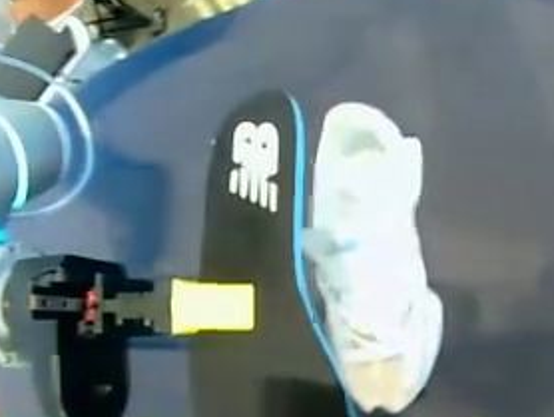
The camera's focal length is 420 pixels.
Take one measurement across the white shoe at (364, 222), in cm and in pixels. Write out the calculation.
True size ≈ 27.1 cm
Edges: (350, 105), (389, 412)
Apparent size = √((389 - 350)² + (412 - 105)²) = 309 px
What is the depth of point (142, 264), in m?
0.564
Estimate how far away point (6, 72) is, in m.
1.135
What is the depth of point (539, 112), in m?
0.385
